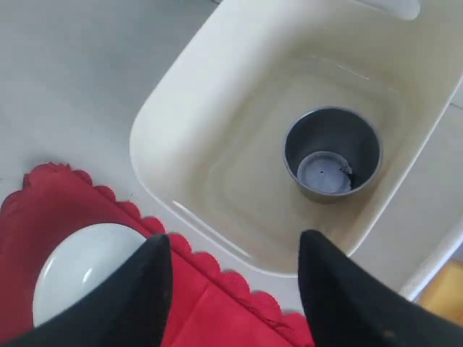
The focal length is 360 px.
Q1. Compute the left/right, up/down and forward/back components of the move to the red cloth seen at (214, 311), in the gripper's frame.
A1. left by 0.6 inches, then down by 7.1 inches, then forward by 6.6 inches

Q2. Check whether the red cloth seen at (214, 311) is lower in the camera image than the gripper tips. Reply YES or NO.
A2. YES

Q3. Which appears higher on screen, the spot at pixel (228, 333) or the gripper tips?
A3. the gripper tips

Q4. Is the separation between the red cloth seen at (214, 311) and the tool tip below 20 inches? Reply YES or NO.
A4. YES

